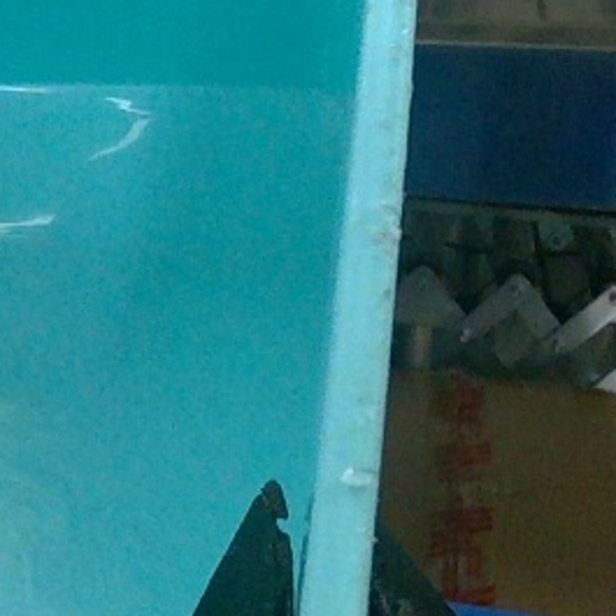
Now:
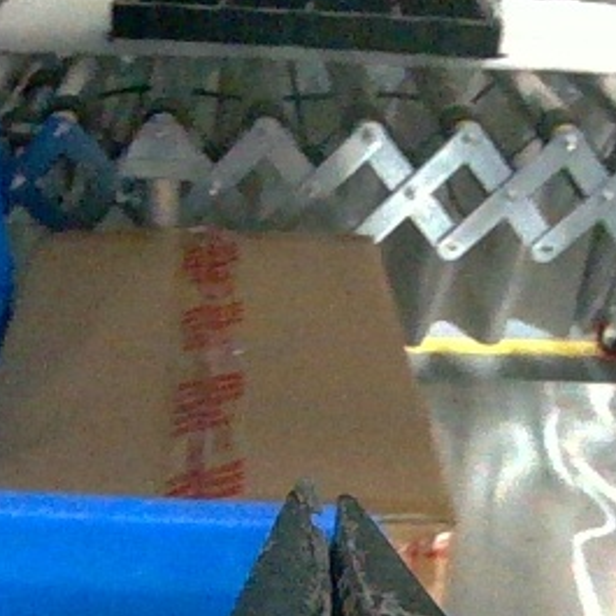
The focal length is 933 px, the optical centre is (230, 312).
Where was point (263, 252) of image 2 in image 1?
[508, 399]
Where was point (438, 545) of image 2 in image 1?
out of view
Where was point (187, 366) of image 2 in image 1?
[441, 496]
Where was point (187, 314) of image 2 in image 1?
[439, 450]
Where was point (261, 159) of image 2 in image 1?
[511, 313]
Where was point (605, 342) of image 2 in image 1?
out of view
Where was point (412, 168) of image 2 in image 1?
out of view
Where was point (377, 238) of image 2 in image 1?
out of view
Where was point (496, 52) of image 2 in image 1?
out of view
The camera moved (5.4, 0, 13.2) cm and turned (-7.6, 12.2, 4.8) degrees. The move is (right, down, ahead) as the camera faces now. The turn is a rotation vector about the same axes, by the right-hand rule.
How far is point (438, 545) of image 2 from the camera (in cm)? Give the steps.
Match in image 1: out of view, so can't triangulate
Depth by eye ≈ 70.2 cm
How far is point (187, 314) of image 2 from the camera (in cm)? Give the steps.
Match in image 1: (439, 450)
Lens distortion: small
Corrected for the turn = (439, 450) rotated by (7.6, -12.2, -4.8) degrees = (241, 314)
Disparity in x = 241 − 187 = 54 px
Pixels from centre = 241 − 230 = 11 px
Depth = (focal length × move right − pixels from centre × move ahead) ÷ disparity = (933 × 5.4 − 11 × 13.2) ÷ 54 = (5038.2 − 145.2) ÷ 54 = 4893 ÷ 54 = 90.6 cm
